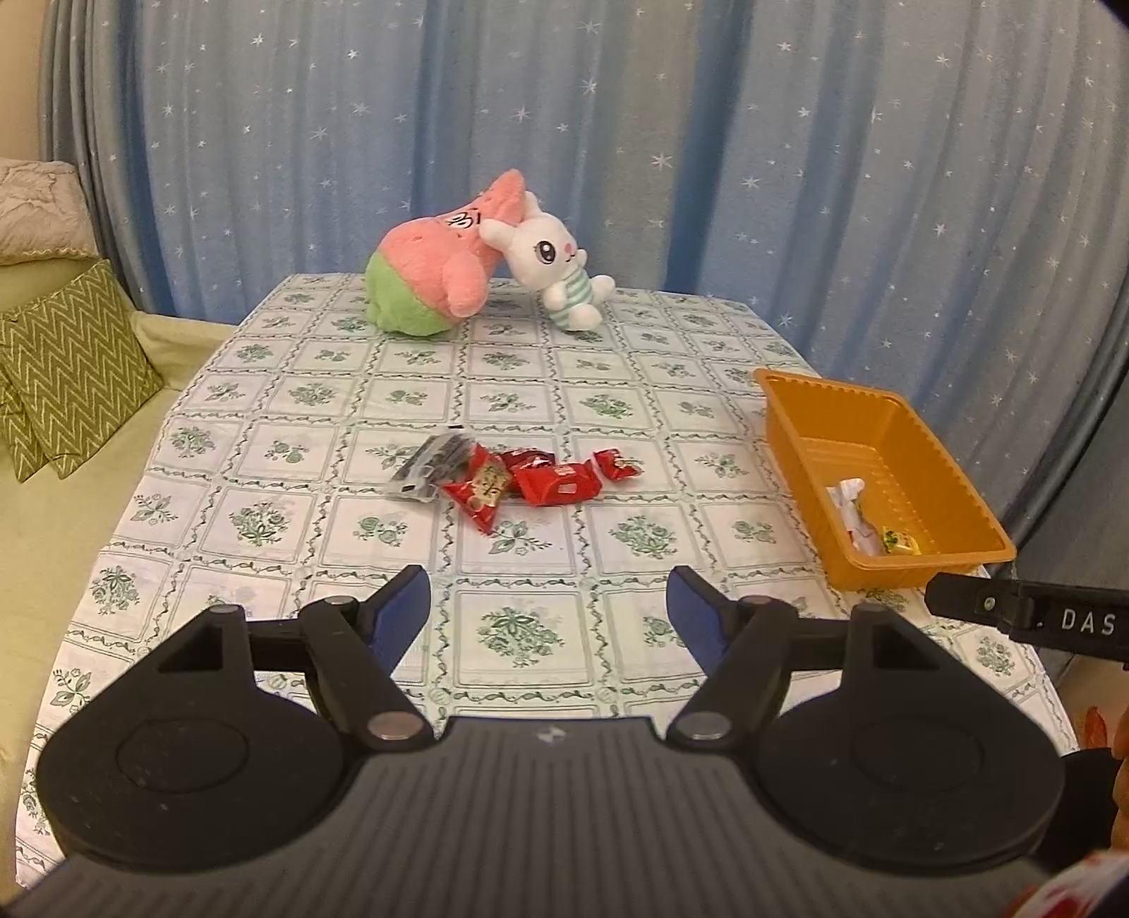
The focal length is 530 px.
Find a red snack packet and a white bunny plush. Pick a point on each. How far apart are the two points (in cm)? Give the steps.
Red snack packet: at (487, 479), depth: about 39.1 cm
White bunny plush: at (542, 256), depth: about 59.8 cm
Gap in the image plane: about 25.2 cm
Depth gap = 59.8 - 39.1 = 20.7 cm
Distance = sqrt(gap in the image plane^2 + depth gap^2) = sqrt(25.2^2 + 20.7^2) = 32.6 cm
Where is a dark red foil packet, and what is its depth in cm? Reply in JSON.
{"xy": [613, 467], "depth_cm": 44.3}
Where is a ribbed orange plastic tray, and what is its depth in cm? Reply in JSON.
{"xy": [829, 431], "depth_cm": 53.8}
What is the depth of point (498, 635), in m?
0.320
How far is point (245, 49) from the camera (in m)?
0.694
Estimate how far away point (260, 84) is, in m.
0.742
